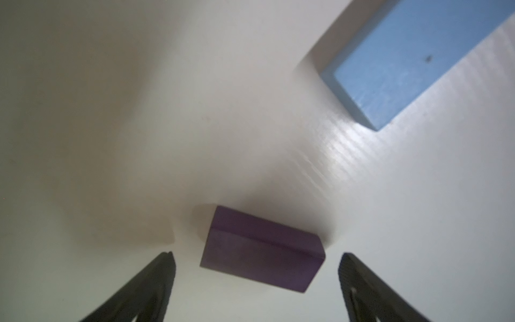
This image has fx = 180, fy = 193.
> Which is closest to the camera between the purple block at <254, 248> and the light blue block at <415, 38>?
Looks like the light blue block.
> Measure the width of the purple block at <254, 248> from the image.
Somewhere near 31 mm.
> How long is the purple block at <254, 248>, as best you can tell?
around 59 mm
